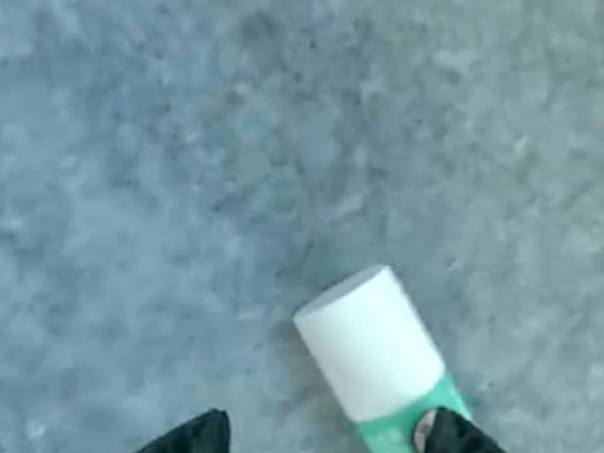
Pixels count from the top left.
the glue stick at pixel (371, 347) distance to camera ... 5.0 inches.
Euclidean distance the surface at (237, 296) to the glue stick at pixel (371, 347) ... 1.0 inches.
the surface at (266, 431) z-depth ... 5.3 inches.
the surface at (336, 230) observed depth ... 5.4 inches.
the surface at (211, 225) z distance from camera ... 5.3 inches.
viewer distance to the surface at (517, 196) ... 5.7 inches.
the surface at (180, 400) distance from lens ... 5.2 inches.
